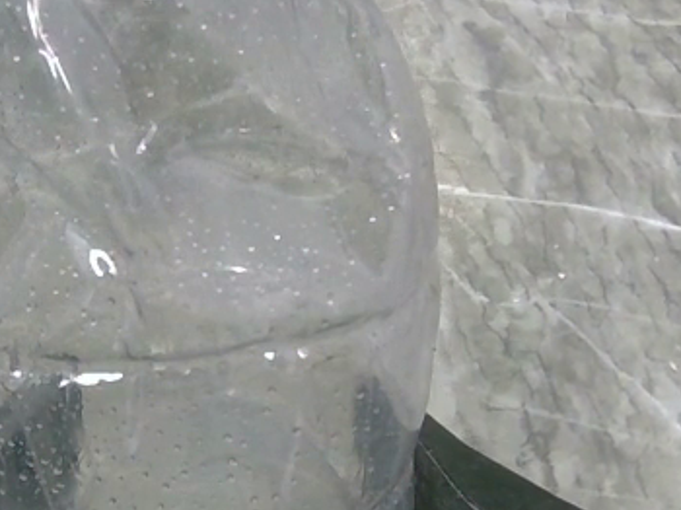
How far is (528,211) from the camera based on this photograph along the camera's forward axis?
0.945 ft

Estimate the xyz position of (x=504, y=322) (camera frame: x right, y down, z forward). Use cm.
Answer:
(5.8, 2.4, 28.1)

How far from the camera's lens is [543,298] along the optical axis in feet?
0.925

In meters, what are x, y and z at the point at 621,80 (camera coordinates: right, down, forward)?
(0.101, -0.063, 0.296)

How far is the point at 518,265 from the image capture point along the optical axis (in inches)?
11.20

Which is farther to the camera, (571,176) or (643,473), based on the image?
(571,176)

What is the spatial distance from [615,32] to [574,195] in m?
0.064

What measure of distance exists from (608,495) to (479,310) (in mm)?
76

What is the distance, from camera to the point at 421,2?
0.998 ft

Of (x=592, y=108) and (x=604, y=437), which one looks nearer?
(x=604, y=437)

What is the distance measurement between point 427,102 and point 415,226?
0.161 ft

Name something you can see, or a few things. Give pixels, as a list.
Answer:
- clear bottle (152, 269)

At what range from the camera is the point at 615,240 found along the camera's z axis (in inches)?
11.23

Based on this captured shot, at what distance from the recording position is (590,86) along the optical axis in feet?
0.971

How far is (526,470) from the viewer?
0.271 meters

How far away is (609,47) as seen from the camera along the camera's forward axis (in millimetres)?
299

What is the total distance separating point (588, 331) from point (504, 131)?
0.078m
